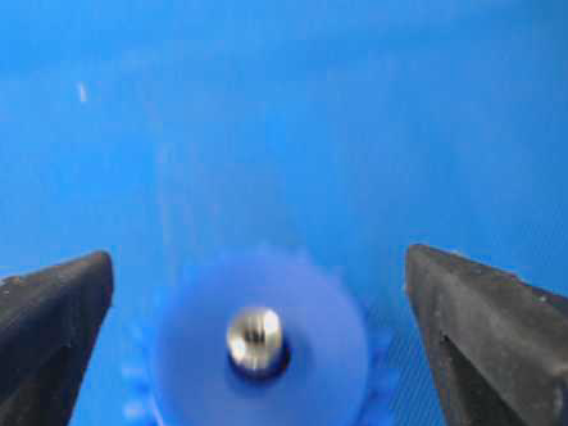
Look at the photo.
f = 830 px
[request] Taking 510 mm as the threshold, is pixel [527, 96] beyond it from the camera? Write 1 for yes and 0 for no.
[reply] 0
[request] Looking at this photo, what's the depth of pixel [78, 222]?
[reply] Around 240 mm.
[request] Find the shaft and give the pixel.
[reply] [254, 338]
